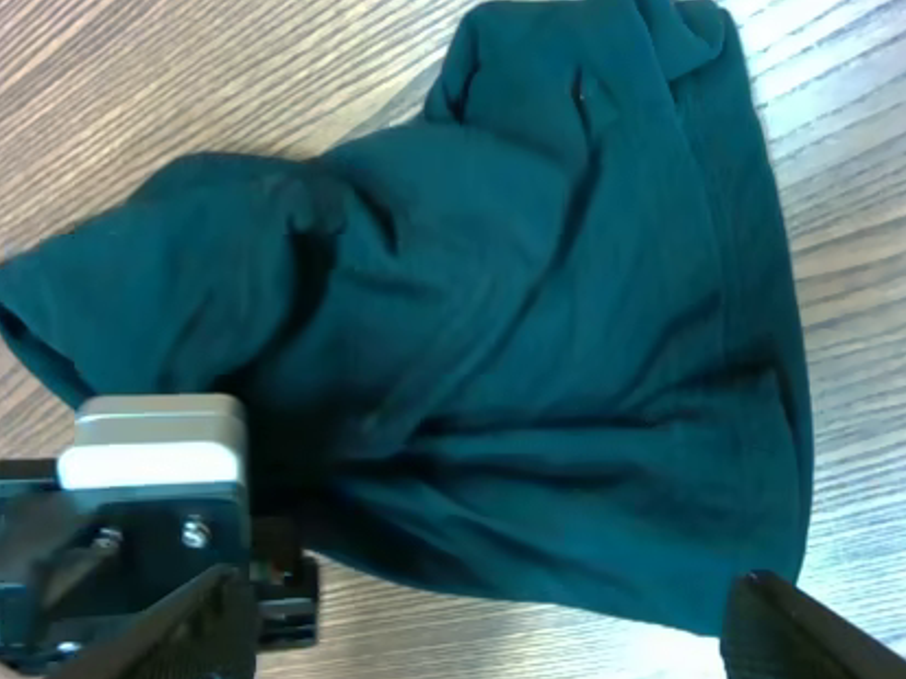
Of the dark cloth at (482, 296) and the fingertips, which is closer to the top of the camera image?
The dark cloth at (482, 296)
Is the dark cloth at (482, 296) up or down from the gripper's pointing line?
Down
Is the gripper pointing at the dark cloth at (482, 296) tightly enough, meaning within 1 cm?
No
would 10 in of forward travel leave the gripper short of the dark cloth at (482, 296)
No
